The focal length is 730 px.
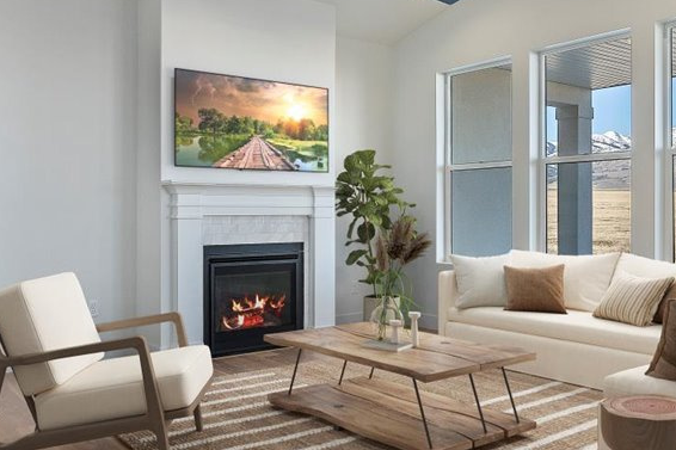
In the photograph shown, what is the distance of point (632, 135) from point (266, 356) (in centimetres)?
326

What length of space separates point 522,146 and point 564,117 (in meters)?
0.42

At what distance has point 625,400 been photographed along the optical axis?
98.5 inches

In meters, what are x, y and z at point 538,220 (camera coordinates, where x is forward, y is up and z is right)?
(6.07, 0.04, 1.69)

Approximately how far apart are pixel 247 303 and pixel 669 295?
3.19 meters

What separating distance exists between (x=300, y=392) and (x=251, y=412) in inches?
13.1

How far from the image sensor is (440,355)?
361 cm

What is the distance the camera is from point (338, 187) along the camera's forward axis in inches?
267

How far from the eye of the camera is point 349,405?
13.1ft

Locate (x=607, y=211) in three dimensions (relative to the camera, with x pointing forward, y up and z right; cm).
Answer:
(558, 10, 210)

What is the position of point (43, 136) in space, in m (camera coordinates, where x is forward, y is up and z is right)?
(5.66, 0.68, -2.24)

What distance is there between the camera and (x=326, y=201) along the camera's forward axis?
21.0 ft

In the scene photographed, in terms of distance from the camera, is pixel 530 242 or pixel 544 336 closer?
pixel 544 336

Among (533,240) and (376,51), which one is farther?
(376,51)

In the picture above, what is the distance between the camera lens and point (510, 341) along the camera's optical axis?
16.6 feet

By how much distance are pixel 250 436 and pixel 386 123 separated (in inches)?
176

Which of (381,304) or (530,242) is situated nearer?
(381,304)

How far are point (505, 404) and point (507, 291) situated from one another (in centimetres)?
137

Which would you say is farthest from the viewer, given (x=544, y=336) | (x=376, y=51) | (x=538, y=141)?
(x=376, y=51)

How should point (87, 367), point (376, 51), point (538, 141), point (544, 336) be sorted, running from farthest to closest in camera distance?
point (376, 51) > point (538, 141) > point (544, 336) > point (87, 367)

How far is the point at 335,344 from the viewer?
3914mm

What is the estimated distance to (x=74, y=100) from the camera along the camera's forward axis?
5.81 m

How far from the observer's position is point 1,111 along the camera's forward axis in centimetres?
548
